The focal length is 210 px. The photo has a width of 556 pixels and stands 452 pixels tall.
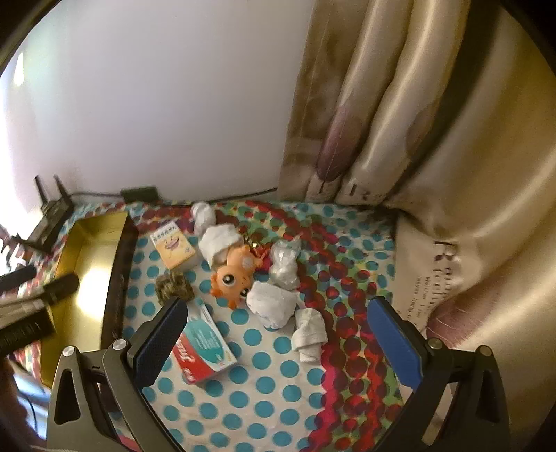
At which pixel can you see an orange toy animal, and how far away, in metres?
(232, 274), 0.263 metres

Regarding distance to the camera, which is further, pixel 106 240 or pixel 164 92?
pixel 106 240

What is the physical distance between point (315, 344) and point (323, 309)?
2.32 inches

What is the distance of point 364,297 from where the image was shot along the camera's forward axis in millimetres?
300

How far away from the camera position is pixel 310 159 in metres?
0.332

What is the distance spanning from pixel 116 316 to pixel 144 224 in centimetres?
18.4

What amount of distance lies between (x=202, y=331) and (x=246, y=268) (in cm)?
10.4

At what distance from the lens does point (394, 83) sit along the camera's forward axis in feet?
0.604

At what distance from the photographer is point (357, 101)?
221mm

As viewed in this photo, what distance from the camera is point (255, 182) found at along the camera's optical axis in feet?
1.285

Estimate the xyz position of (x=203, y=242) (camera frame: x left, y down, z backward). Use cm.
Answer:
(11.6, 1.1, -28.9)

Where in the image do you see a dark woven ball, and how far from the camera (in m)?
(173, 286), 0.239 m

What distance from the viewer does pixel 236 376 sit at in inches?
8.48

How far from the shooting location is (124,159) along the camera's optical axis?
0.282 meters

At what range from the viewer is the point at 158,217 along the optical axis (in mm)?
355

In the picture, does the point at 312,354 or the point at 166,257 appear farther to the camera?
the point at 166,257

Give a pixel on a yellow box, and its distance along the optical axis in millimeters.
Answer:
[172,249], 289 millimeters

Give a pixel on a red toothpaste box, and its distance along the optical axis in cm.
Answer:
(205, 347), 22.1 cm

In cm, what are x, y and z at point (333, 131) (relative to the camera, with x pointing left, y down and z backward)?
(-6.9, -14.6, -27.1)

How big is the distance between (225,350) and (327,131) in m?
0.329
